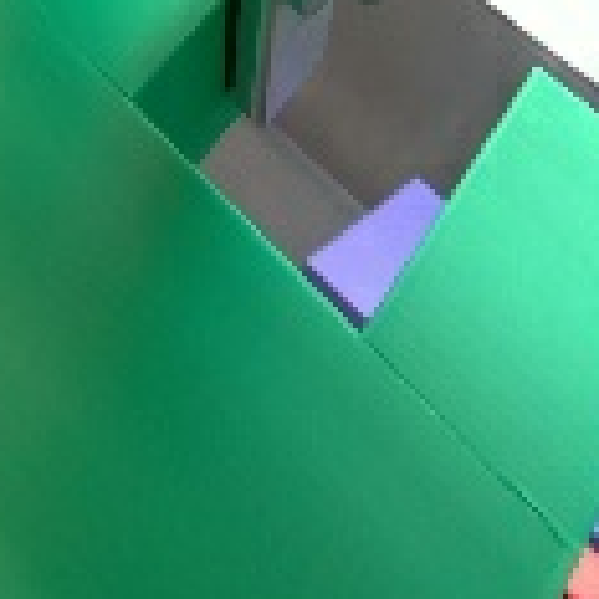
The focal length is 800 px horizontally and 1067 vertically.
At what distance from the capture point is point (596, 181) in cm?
11.8

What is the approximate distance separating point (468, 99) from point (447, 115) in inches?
0.66

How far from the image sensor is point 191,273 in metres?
0.103

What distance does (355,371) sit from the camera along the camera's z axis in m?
0.101

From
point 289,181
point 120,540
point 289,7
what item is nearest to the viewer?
point 120,540

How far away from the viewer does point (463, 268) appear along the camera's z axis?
0.109 m

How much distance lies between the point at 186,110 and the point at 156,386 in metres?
0.044

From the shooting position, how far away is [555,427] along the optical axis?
103 millimetres

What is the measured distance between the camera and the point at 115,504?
91 mm

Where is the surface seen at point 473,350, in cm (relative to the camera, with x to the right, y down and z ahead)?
(2.1, 0.4, 10.5)

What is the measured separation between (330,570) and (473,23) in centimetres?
57.0

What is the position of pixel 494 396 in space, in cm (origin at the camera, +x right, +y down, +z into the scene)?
(2.3, 0.8, 10.3)

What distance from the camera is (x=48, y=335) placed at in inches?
3.81

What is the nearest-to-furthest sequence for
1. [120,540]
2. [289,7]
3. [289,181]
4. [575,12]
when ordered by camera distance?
[120,540] → [289,7] → [289,181] → [575,12]

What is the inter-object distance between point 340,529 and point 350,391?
1.3cm

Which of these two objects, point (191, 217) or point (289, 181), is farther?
point (289, 181)

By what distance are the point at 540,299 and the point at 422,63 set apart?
54.0cm

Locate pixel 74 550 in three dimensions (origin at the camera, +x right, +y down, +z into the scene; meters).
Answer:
(-0.025, 0.021, 0.089)

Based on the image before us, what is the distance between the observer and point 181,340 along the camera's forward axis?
0.327 ft

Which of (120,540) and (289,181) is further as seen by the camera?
(289,181)

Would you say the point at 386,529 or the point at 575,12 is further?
the point at 575,12

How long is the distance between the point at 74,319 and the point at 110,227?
0.011 m

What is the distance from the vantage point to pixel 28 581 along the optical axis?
8.7 centimetres
